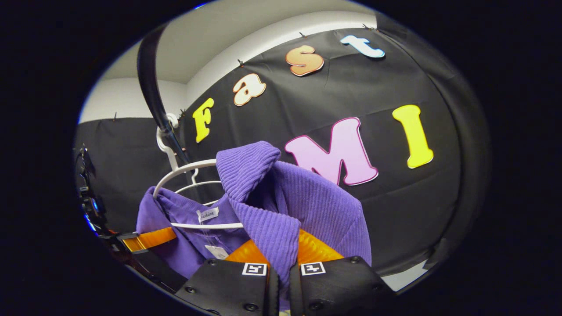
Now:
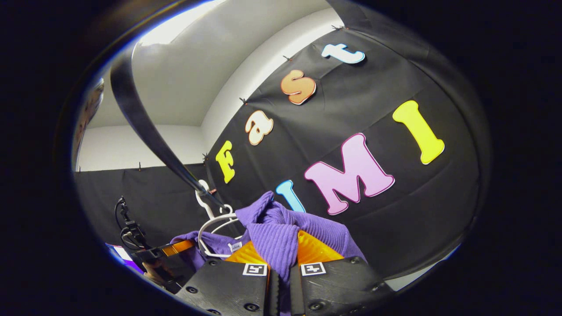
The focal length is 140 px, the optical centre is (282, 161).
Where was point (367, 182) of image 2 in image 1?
[350, 169]
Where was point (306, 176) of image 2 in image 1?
[287, 148]
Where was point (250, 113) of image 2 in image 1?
[244, 75]
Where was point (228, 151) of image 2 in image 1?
[208, 108]
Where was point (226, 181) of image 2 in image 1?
[198, 140]
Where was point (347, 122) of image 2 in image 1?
[345, 105]
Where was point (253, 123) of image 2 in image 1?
[243, 84]
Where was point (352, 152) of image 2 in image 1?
[342, 134]
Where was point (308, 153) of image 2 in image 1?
[295, 125]
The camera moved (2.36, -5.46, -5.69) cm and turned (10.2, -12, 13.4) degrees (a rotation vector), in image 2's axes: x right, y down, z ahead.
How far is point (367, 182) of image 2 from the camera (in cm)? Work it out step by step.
Match in image 1: (350, 169)
Lens distortion: too large to triangulate
Depth ≈ 46.9 cm
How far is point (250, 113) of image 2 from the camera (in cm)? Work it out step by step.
Match in image 1: (244, 75)
Lens distortion: too large to triangulate
Depth ≈ 91.8 cm
